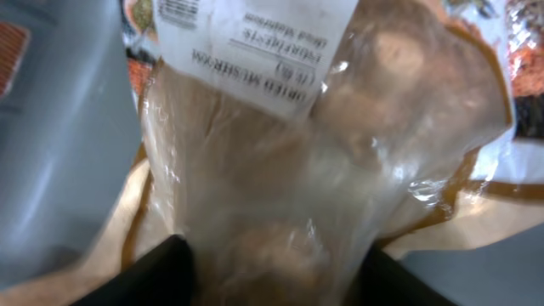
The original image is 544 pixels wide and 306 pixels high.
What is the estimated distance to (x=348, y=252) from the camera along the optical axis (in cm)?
8.9

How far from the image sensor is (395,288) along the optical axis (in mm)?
65

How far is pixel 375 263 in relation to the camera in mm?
77

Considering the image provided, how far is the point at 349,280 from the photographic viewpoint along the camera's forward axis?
8.7cm

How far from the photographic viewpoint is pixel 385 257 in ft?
0.251

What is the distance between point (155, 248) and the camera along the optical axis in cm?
8.0

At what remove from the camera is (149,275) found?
6.7cm

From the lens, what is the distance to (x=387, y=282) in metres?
0.069

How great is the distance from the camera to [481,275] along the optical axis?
0.120 meters
